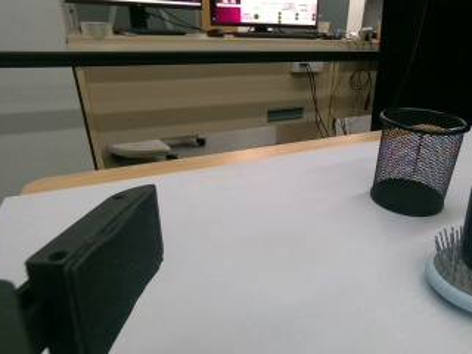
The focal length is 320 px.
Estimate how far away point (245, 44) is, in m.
1.408
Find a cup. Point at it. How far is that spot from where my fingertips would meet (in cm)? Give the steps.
Where the fingertips would meet: pixel (303, 198), depth ~ 11.4 cm
Cup: pixel (419, 160), depth ~ 31.9 cm
Ahead = object depth - fingertip depth = 31.9 - 11.4 = 20.5 cm
Right of the fingertips ~ 13.3 cm
Down from the fingertips ~ -2.4 cm
Straight-line distance = sqrt(ahead**2 + right**2 + down**2) = sqrt(20.5**2 + 13.3**2 + (-2.4)**2) = 24.6 cm
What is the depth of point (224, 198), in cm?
36.8
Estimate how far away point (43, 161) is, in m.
1.230
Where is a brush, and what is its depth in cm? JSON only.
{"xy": [457, 278], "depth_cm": 23.8}
